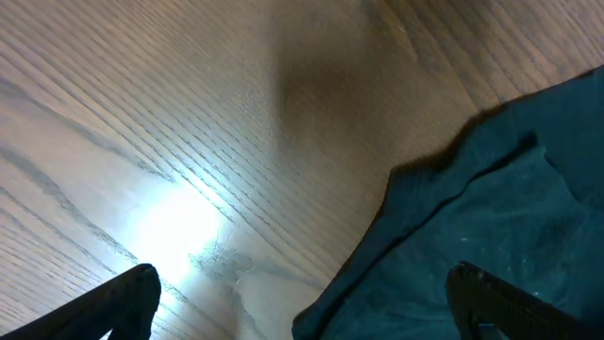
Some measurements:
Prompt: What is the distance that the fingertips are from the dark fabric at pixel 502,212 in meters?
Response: The dark fabric at pixel 502,212 is 0.230 meters away.

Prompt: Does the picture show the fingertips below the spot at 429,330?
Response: No.

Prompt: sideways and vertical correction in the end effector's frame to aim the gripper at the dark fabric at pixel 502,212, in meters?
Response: Move the gripper 0.166 meters right and 0.071 meters down.

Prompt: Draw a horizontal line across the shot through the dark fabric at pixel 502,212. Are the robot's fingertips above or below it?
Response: In the shot, the robot's fingertips are below the dark fabric at pixel 502,212.

